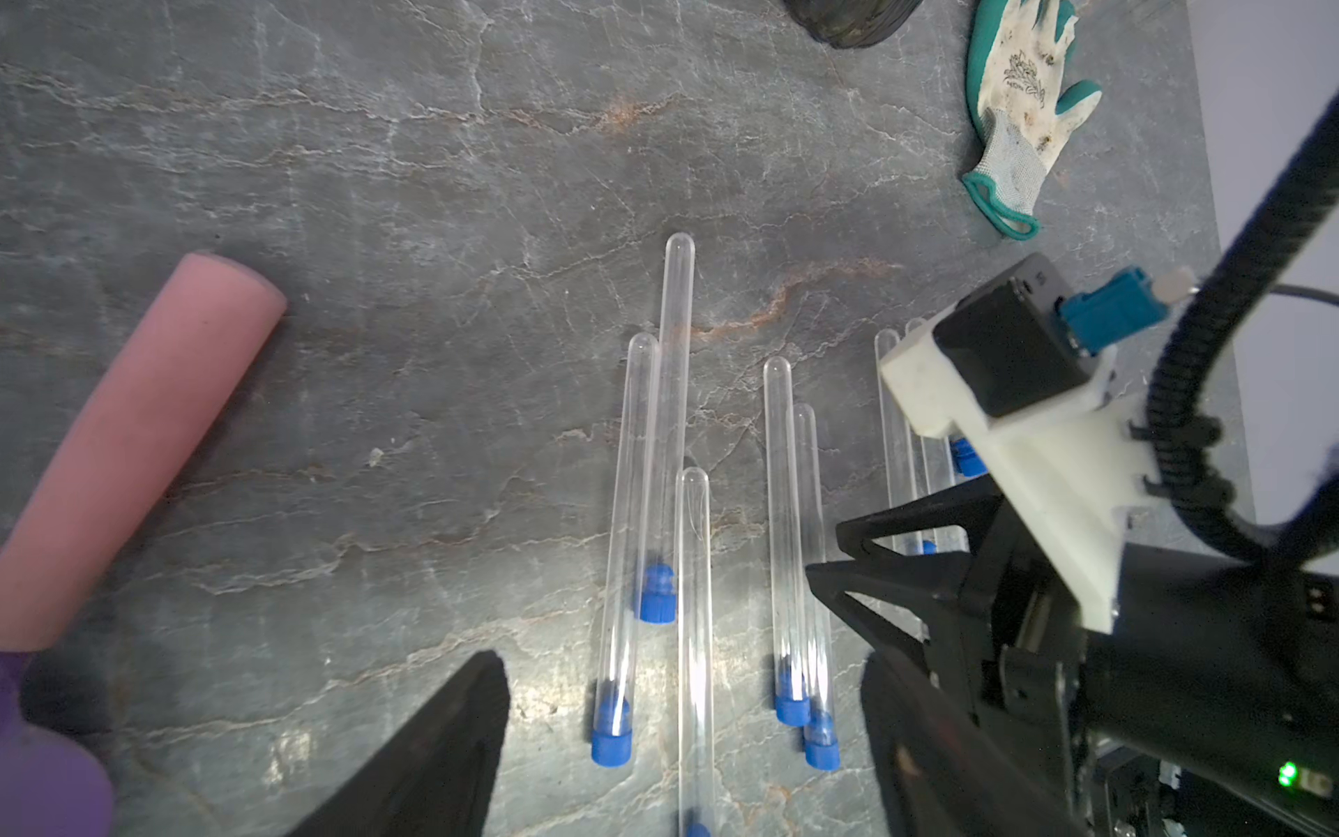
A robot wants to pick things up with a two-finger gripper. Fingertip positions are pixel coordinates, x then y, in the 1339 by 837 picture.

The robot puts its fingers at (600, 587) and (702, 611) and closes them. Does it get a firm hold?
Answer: Yes

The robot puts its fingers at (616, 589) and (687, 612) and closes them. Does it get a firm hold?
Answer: Yes

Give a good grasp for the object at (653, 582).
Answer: [[623, 595], [683, 603]]

